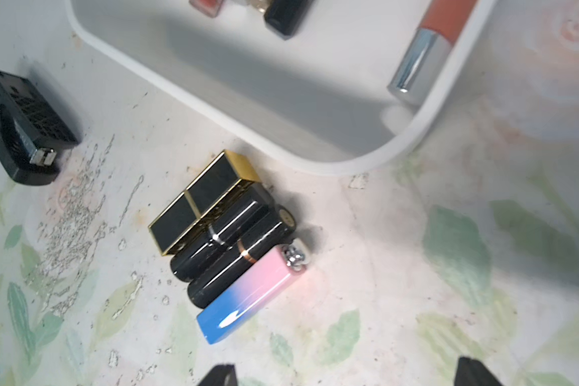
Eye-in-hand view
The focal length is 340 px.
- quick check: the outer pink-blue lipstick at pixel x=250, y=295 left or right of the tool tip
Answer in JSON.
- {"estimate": "left"}
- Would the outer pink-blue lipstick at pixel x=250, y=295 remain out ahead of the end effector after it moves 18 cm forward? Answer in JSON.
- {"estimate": false}
